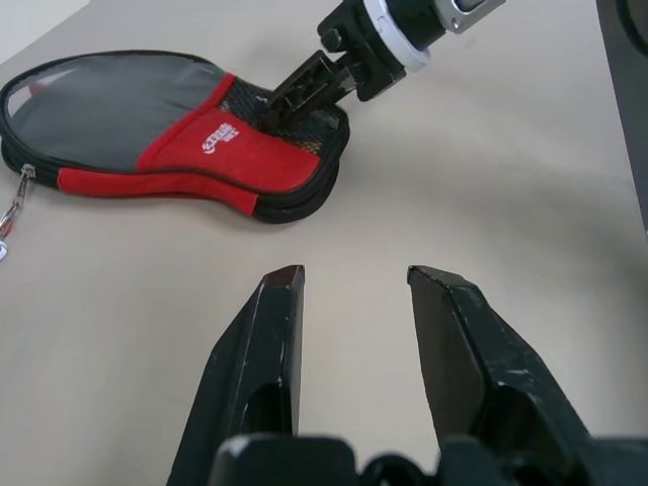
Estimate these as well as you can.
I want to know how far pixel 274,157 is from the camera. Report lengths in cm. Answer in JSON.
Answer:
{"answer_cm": 27.2}
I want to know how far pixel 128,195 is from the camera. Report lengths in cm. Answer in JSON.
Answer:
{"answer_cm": 27.4}
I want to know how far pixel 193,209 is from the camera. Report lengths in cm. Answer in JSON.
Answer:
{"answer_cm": 27.3}
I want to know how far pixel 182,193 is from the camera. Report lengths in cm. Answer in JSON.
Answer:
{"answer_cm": 27.8}
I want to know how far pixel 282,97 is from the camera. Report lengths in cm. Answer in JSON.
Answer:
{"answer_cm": 27.6}
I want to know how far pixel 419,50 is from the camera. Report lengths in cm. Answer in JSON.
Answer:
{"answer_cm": 23.4}
